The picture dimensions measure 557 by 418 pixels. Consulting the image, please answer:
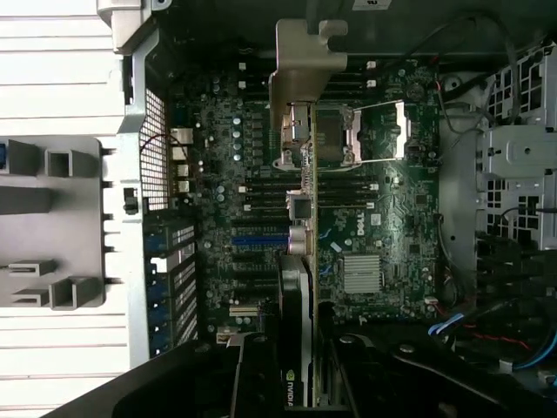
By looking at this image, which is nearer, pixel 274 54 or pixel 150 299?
pixel 150 299

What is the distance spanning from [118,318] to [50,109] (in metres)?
0.269

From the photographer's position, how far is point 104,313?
16.73 inches

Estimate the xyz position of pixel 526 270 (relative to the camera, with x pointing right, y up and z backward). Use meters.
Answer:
(0.243, -0.056, -0.331)

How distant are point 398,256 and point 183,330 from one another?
25.4 centimetres

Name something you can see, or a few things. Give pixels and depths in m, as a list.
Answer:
- motherboard (382, 219): 0.403 m
- gpu (298, 287): 0.135 m

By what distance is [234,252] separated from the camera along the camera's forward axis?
403 millimetres

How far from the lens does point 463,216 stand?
1.372 ft

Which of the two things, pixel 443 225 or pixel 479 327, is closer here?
pixel 479 327

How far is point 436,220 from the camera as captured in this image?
0.398 metres

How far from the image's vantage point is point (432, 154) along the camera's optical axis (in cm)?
39.7

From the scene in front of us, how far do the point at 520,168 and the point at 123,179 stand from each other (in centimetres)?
35.0

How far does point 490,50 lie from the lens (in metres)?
0.381

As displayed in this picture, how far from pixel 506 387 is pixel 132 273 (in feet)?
0.773

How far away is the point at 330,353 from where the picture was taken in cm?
10.6

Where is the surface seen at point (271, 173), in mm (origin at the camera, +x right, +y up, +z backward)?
(-7, 46, -398)

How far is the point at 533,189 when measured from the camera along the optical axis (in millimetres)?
335

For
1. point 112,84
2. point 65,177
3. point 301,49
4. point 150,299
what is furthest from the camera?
point 65,177
